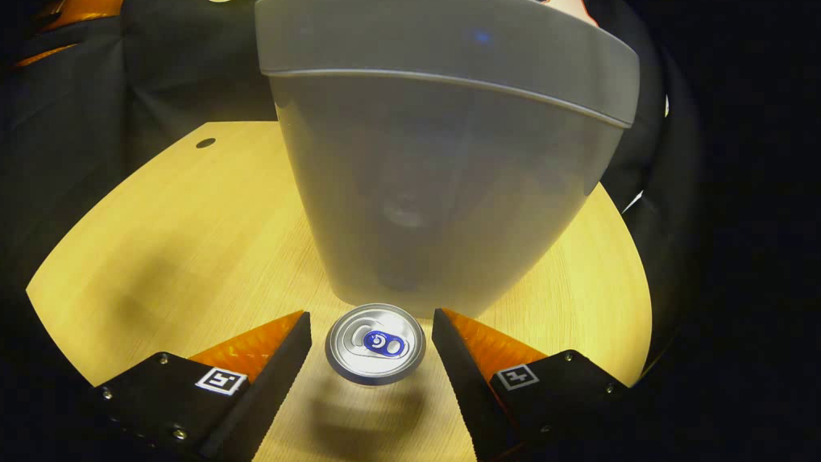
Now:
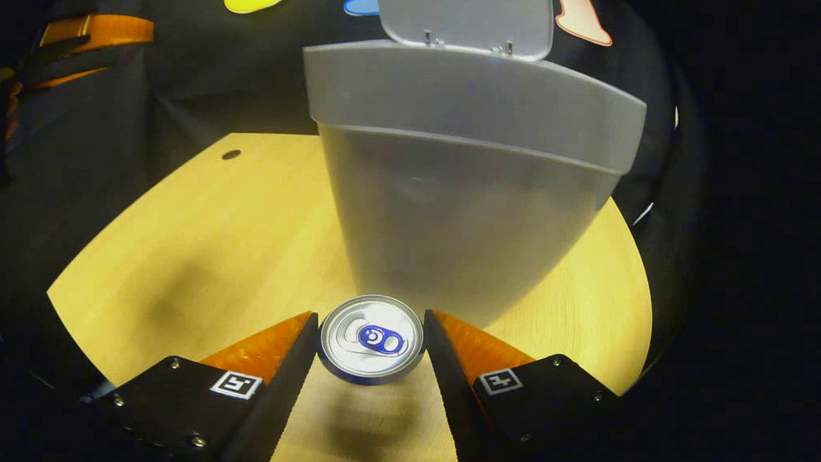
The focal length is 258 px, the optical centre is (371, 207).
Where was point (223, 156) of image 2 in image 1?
[197, 145]
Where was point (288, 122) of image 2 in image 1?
[263, 109]
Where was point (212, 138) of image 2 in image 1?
[187, 128]
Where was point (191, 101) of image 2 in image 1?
[168, 91]
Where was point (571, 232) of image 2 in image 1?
[574, 199]
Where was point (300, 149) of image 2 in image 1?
[274, 136]
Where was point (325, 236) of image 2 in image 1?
[296, 222]
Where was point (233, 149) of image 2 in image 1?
[207, 137]
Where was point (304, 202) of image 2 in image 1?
[275, 188]
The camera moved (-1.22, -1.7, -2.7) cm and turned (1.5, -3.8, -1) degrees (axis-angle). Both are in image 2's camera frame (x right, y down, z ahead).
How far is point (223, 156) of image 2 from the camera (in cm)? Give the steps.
Match in image 1: (197, 145)
Lens distortion: too large to triangulate
Estimated depth ≈ 56.7 cm
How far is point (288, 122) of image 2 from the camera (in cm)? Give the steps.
Match in image 1: (263, 109)
Lens distortion: too large to triangulate
Estimated depth ≈ 61.1 cm
